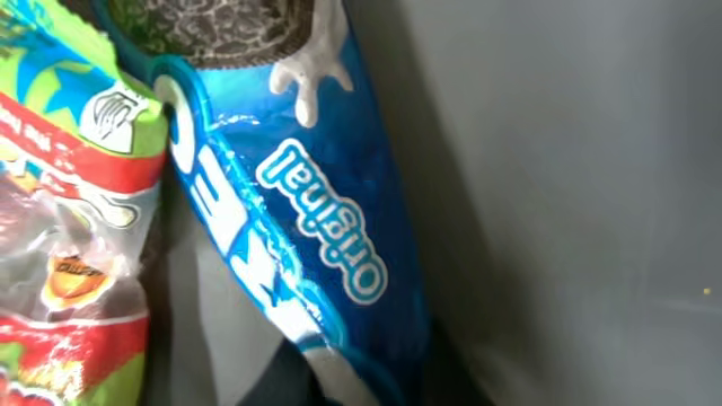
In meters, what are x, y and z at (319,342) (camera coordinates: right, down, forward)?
(-0.008, 0.026, 0.068)

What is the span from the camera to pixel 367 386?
0.230 ft

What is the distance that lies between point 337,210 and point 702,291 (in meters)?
0.093

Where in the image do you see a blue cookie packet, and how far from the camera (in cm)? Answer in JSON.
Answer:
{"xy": [316, 203], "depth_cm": 6.7}

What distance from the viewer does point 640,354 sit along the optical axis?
94mm

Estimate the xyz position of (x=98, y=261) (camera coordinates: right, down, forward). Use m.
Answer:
(-0.064, 0.014, 0.088)

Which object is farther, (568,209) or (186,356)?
(186,356)

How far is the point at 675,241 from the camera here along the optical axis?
8.9cm

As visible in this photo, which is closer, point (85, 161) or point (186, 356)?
point (85, 161)

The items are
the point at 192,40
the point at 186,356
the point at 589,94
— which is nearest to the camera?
the point at 192,40

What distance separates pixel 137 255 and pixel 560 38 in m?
0.112

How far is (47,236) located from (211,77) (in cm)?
6.4

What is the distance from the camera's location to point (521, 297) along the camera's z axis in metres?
0.096

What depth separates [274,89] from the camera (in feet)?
0.212

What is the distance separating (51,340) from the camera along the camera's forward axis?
3.60 inches

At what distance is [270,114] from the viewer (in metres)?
0.065

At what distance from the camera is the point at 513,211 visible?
0.305ft

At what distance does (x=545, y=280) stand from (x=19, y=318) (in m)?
0.134
